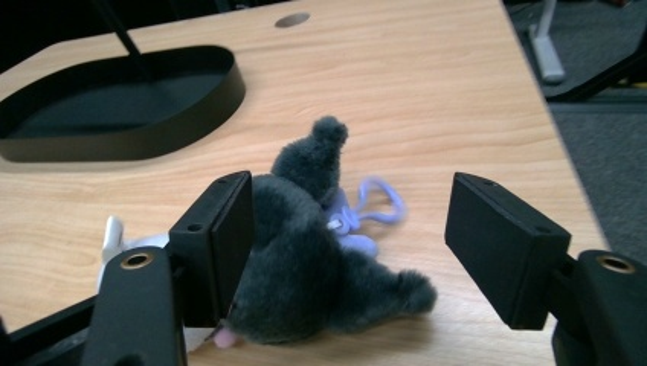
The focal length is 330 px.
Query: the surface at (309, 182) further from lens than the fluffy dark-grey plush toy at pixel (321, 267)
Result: yes
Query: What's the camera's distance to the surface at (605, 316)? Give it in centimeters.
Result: approx. 5.1 cm
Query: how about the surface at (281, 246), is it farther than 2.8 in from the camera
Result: yes
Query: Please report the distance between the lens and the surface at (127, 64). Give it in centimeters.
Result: approx. 40.8 cm
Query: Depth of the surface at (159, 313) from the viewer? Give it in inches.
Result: approx. 2.1 in
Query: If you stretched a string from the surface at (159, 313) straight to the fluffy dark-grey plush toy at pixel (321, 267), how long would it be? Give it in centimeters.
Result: approx. 8.2 cm
